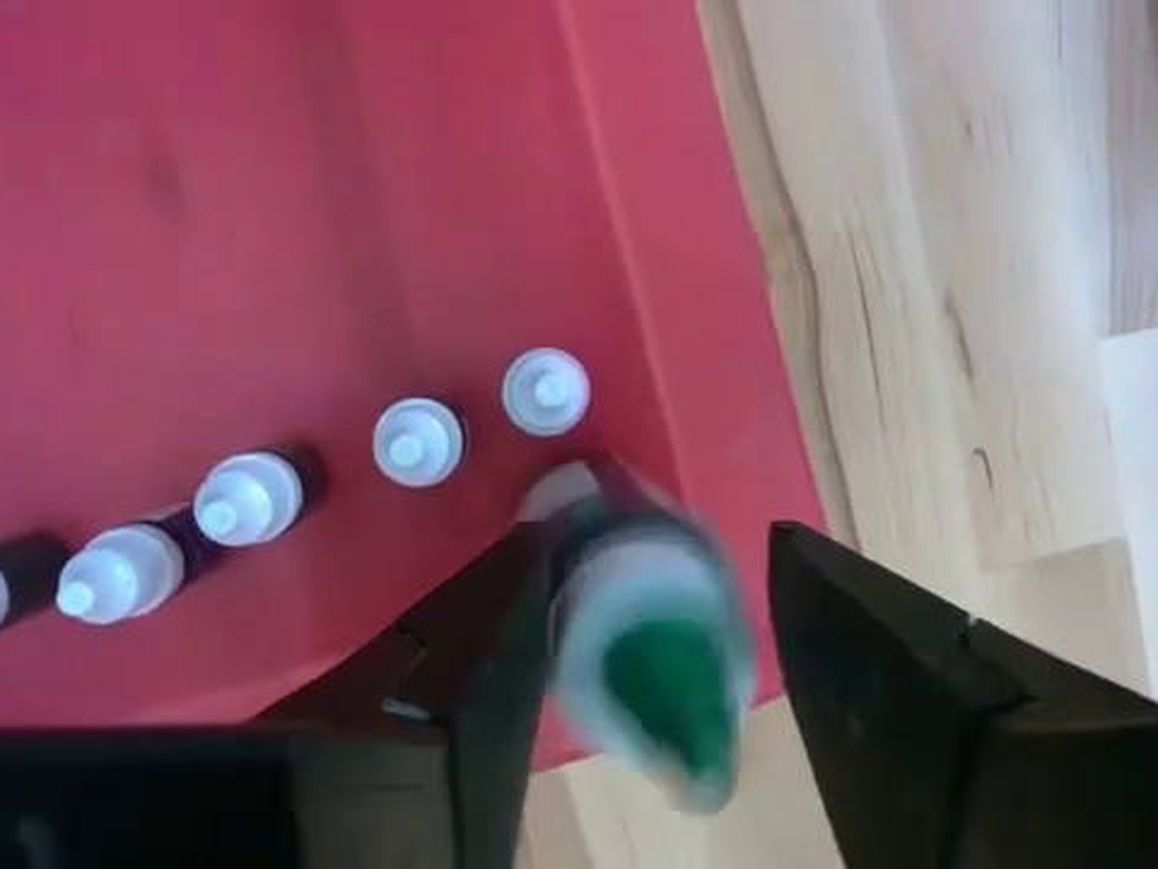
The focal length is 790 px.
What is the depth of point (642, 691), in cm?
8.6
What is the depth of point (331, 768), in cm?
3.9
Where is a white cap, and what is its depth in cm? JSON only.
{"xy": [418, 435], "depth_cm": 14.9}
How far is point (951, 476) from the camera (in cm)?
20.7
